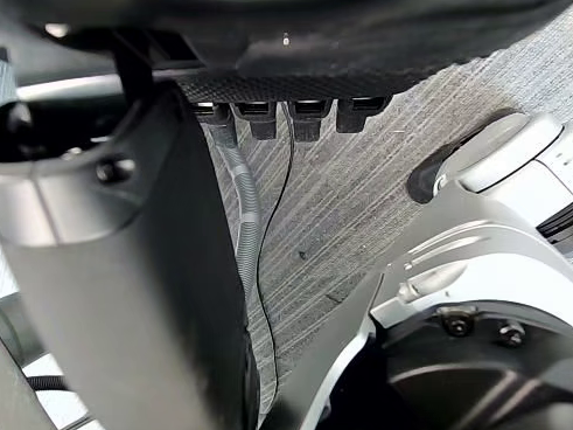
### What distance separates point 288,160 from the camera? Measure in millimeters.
743

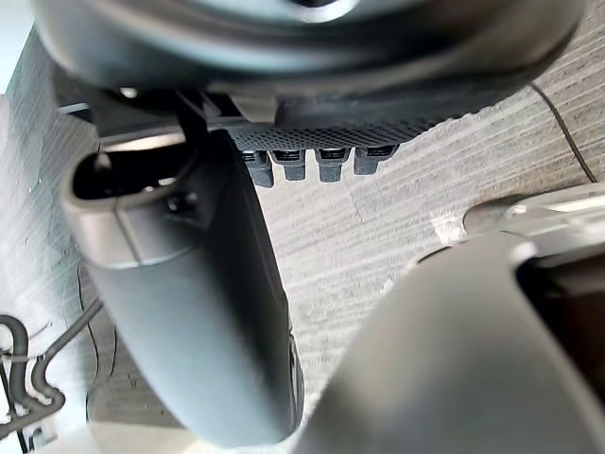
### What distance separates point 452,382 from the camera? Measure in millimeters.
66

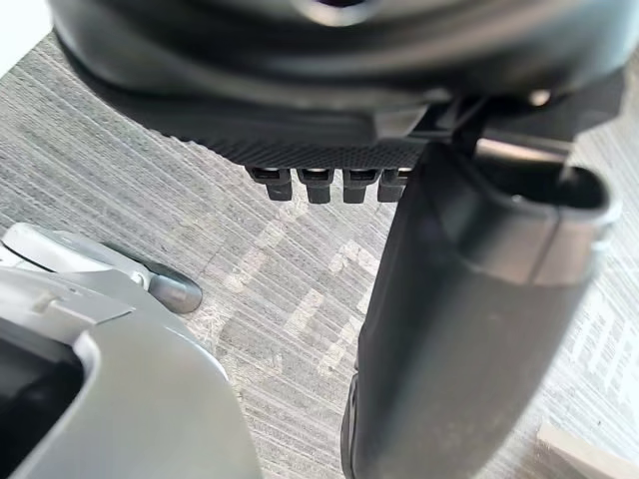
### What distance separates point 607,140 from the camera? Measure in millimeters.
1041

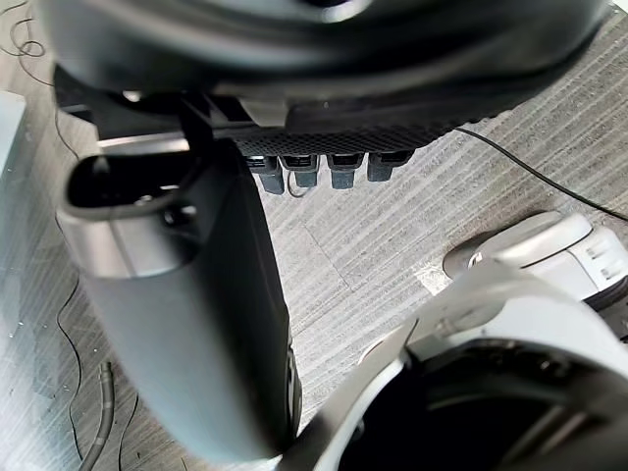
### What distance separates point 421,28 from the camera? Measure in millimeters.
43

